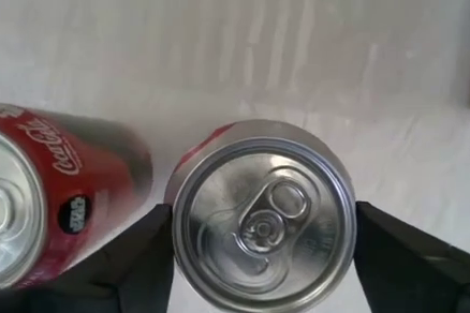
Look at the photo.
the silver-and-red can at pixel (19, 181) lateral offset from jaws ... 0.069m to the left
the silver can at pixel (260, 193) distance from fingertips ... 0.014m
